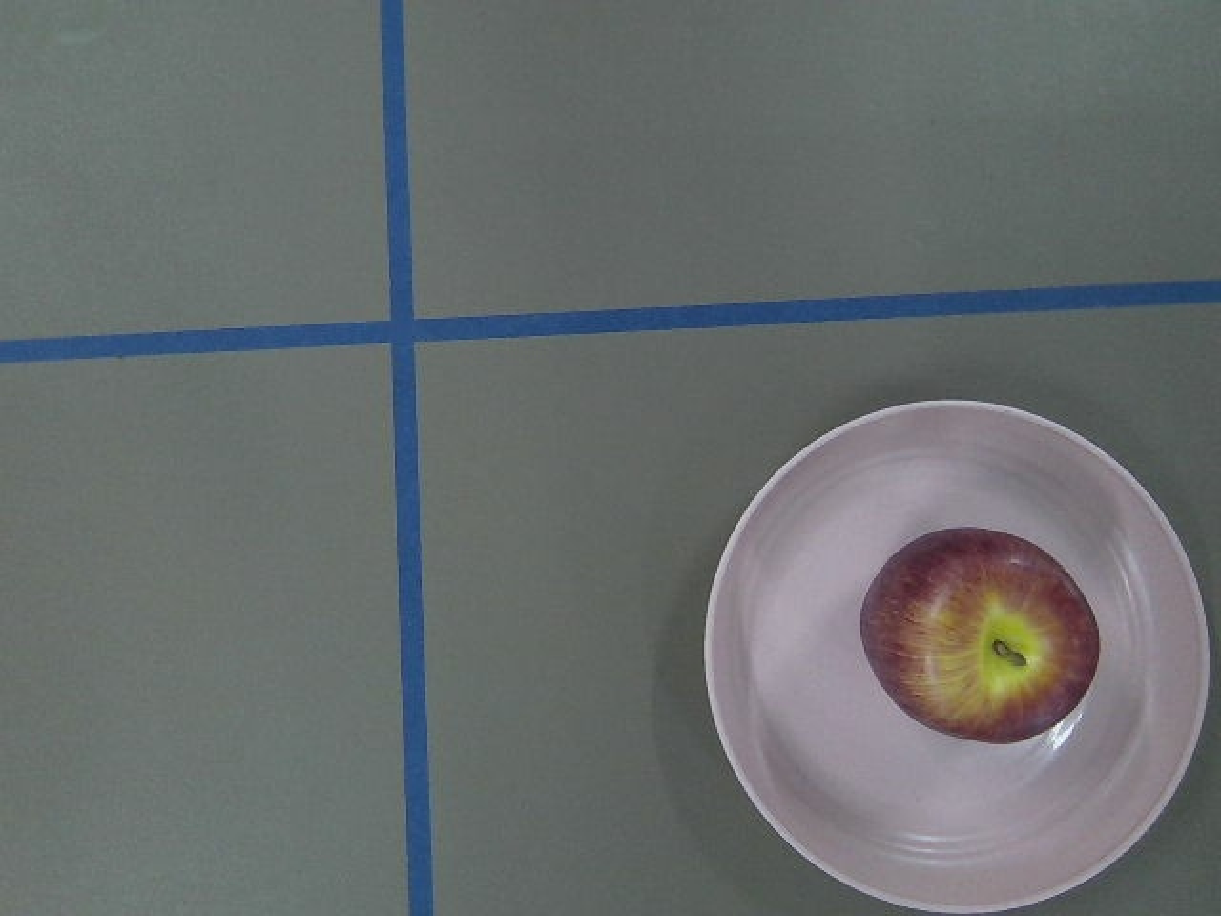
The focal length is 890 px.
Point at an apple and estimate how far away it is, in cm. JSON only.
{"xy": [977, 624], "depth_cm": 30.8}
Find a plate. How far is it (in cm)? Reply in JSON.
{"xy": [926, 819], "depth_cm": 36.7}
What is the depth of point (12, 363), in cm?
39.0
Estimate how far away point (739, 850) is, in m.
0.372
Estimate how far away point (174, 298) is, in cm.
39.1
